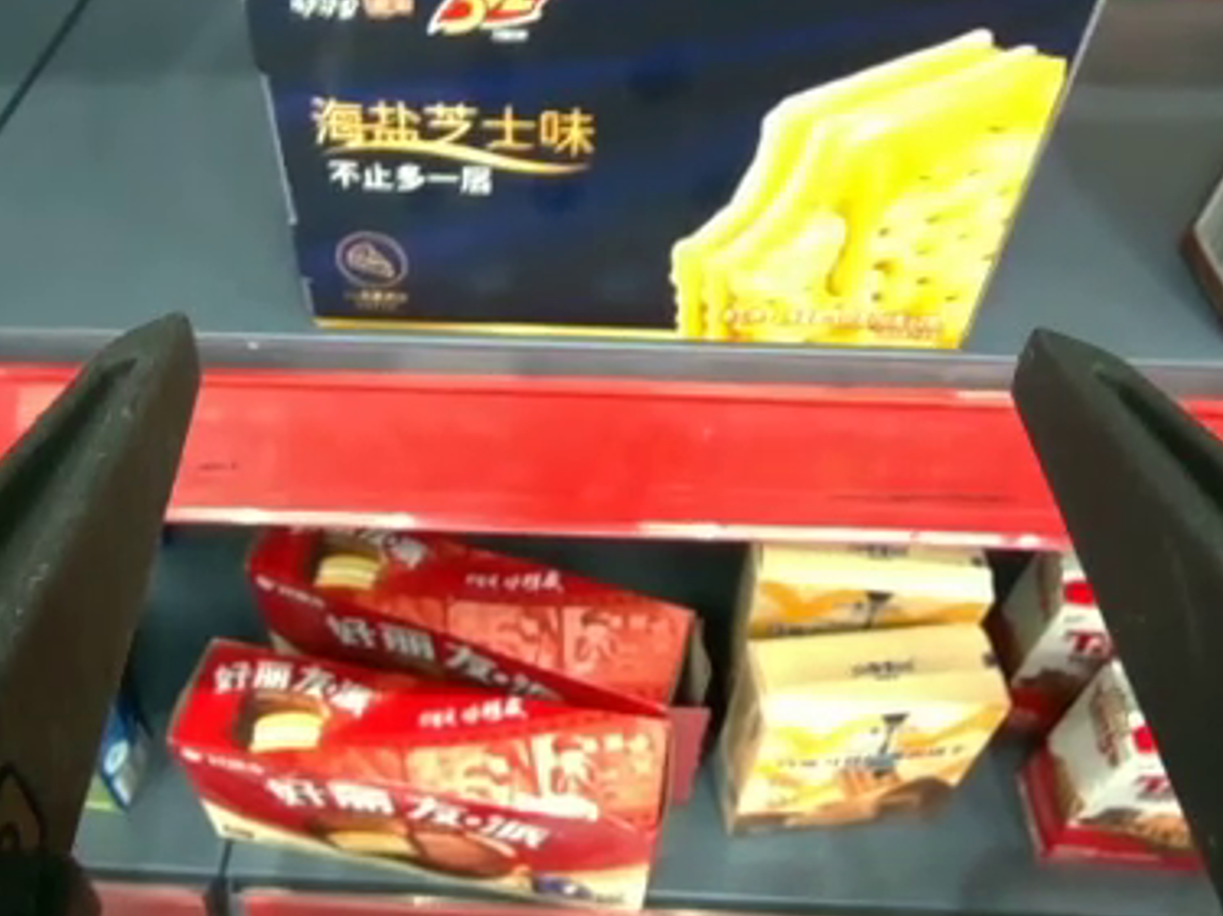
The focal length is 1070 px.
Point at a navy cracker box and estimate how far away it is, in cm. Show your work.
Pixel: (663, 76)
Edge pixels: (267, 81), (1056, 104)
Size in pixels = sqrt((1056 - 267)**2 + (104 - 81)**2) = 789 px
Actual size ~ 15.1 cm
Depth = focal length * actual size / size in pixels = 1070 * 15.1 / 789 = 20.5 cm
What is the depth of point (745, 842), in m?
0.556
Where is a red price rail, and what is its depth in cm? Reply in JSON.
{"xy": [112, 226], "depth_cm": 28.3}
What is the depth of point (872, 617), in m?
0.516
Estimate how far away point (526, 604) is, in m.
0.532
